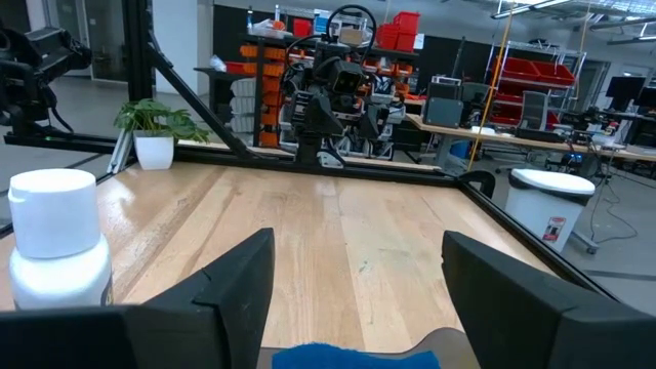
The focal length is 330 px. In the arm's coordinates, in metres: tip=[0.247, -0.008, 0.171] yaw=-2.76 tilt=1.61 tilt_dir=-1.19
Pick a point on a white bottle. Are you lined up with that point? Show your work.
White bottle: at (59, 262)
Going straight down, the gripper lands: below the image
Gap right in the image ≈ -0.113 m
Gap up in the image ≈ 0.015 m
Image right, in the arm's axes = (cos(yaw), sin(yaw)) = (cos(-2.76), sin(-2.76)) = (-0.928, -0.372)
Image up, in the arm's axes = (-sin(yaw), cos(yaw)) = (0.372, -0.928)
Move = gap right × image right + gap up × image up = -0.113 × (-0.928, -0.372) + 0.015 × (0.372, -0.928) = (0.110, 0.028) m
New position = tip + move = (0.247, -0.008) + (0.110, 0.028) = (0.357, 0.020) m
Length of the move = √(0.110² + 0.028²) = 0.114 m
Lined up (within 0.02 m)? 0.114 ≥ 0.02, so no
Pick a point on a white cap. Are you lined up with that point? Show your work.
White cap: at (53, 205)
Going straight down, the gripper lands: below the image
Gap right in the image ≈ -0.111 m
Gap up in the image ≈ 0.014 m
Image right, in the arm's axes = (cos(yaw), sin(yaw)) = (cos(-2.76), sin(-2.76)) = (-0.928, -0.372)
Image up, in the arm's axes = (-sin(yaw), cos(yaw)) = (0.372, -0.928)
Move = gap right × image right + gap up × image up = -0.111 × (-0.928, -0.372) + 0.014 × (0.372, -0.928) = (0.108, 0.028) m
New position = tip + move = (0.247, -0.008) + (0.108, 0.028) = (0.355, 0.020) m
Length of the move = √(0.108² + 0.028²) = 0.112 m
Lined up (within 0.02 m)? 0.112 ≥ 0.02, so no
